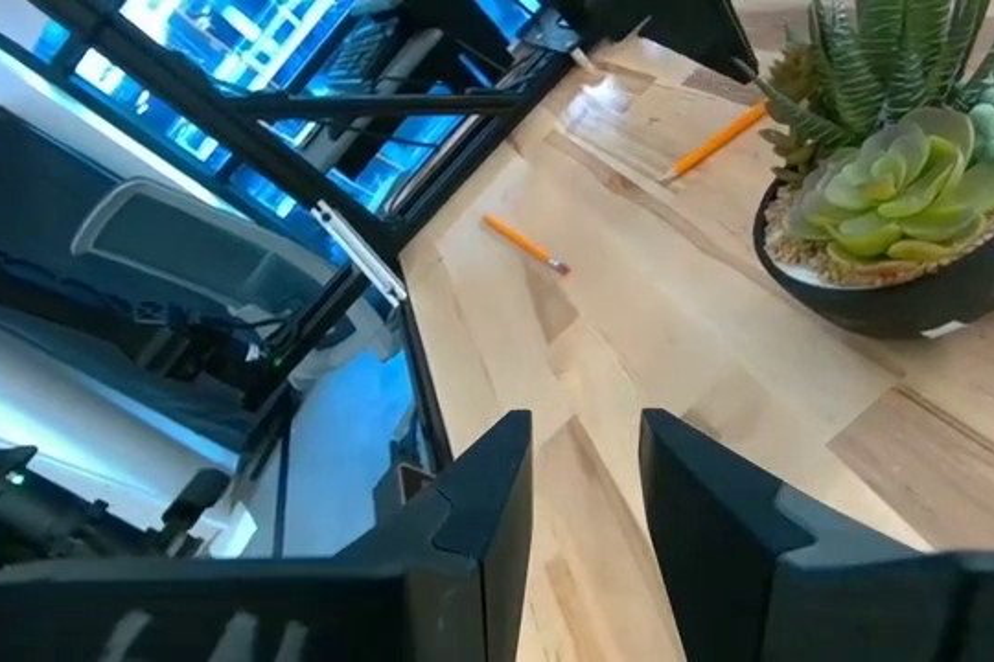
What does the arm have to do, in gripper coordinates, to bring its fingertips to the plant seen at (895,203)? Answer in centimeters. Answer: It's 10.8 centimeters to the right, 2.7 centimeters up and 10.2 centimeters forward in the gripper's frame.
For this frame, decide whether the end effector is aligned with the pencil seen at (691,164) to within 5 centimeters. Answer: No
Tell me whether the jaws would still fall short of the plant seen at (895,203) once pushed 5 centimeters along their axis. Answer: Yes
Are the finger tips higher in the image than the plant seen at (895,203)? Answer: No.
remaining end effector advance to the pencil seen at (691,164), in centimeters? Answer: 33.6 centimeters along the approach axis.
